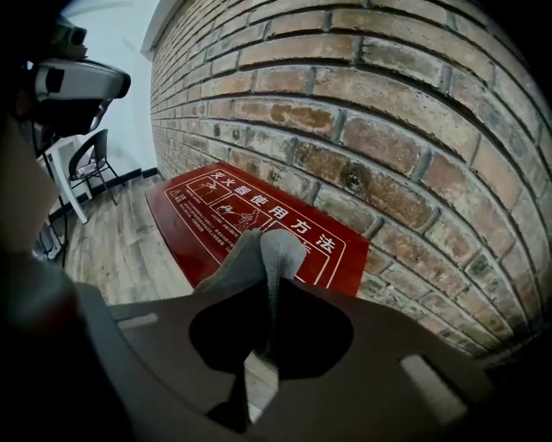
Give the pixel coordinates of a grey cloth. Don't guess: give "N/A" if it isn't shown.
[265, 253]
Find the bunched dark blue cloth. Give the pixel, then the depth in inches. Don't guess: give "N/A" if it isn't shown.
N/A
